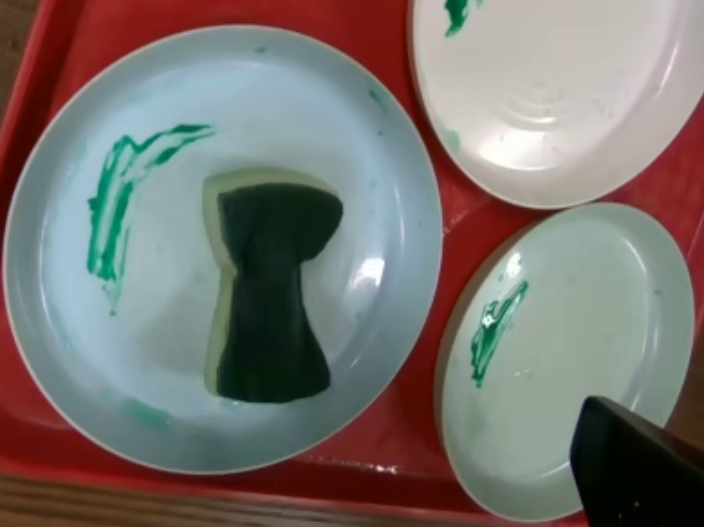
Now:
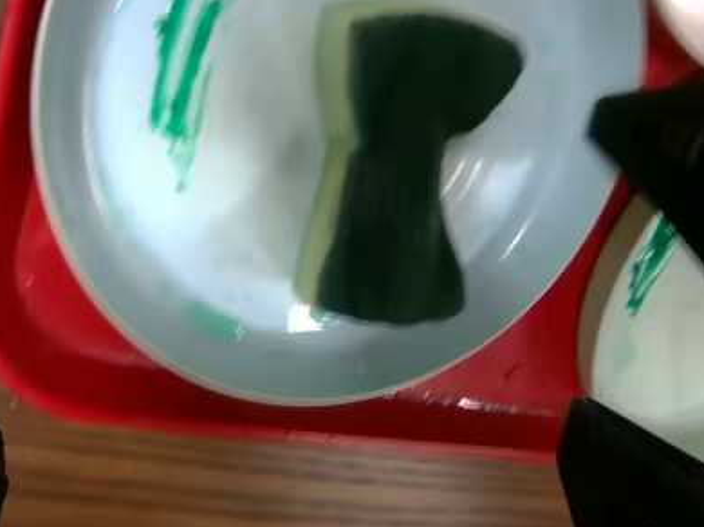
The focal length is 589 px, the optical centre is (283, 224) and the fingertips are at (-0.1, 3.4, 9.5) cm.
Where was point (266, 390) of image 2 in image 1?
[185, 464]
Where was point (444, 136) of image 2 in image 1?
[296, 263]
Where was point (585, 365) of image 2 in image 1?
[443, 432]
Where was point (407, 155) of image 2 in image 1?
[271, 279]
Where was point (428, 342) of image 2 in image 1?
[312, 415]
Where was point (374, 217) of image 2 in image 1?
[252, 324]
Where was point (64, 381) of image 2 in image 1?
[11, 446]
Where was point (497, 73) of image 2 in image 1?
[325, 217]
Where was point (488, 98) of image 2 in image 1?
[322, 235]
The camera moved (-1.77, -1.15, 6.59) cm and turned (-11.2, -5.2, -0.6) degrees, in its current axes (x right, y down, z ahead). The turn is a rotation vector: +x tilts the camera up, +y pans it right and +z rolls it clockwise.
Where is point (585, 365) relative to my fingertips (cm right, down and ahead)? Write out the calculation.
Same point in image 1: (443, 432)
Lens distortion: small
With the camera's turn undone = (443, 432) rotated by (11.2, 5.2, 0.6) degrees = (491, 315)
Shift in x = 491 - 585 = -94 px
Pixels from centre = 491 - 283 = 208 px
Depth = (focal length * move right - pixels from centre * move ahead) / shift = (589 * (-1.77) - 208 * 6.59) / (-94) = (-1042.53 - 1370.72) / (-94) = -2413.25 / (-94) = 25.7 cm
Right of the camera ≈ 13.4 cm
Down from the camera ≈ 6.2 cm
From the fingertips = (right, down, depth) - fingertips = (13.4, 6.2, 25.7) - (-0.1, 3.4, 9.5) = (13.5, 2.8, 16.2) cm
Between the fingers? no
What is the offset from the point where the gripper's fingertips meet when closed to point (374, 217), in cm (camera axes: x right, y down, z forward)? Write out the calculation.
Same point in image 1: (252, 324)
Lens distortion: small
With the camera's turn undone = (252, 324) rotated by (11.2, 5.2, 0.6) degrees = (305, 208)
Shift in x = 305 - 374 = -69 px
Pixels from centre = 305 - 283 = 22 px
Depth = (focal length * move right - pixels from centre * move ahead) / shift = (589 * (-1.77) - 22 * 6.59) / (-69) = (-1042.53 - 144.98) / (-69) = -1187.51 / (-69) = 17.2 cm
Right of the camera = (x - centre x) * depth / focal length = (374 - 283) * 17.2 / 589 = 2.7 cm
Down from the camera = (y - centre y) * depth / focal length = (217 - 224) * 17.2 / 589 = -0.2 cm
From the fingertips = (right, down, depth) - fingertips = (2.7, -0.2, 17.2) - (-0.1, 3.4, 9.5) = (2.8, -3.6, 7.7) cm
Between the fingers? no
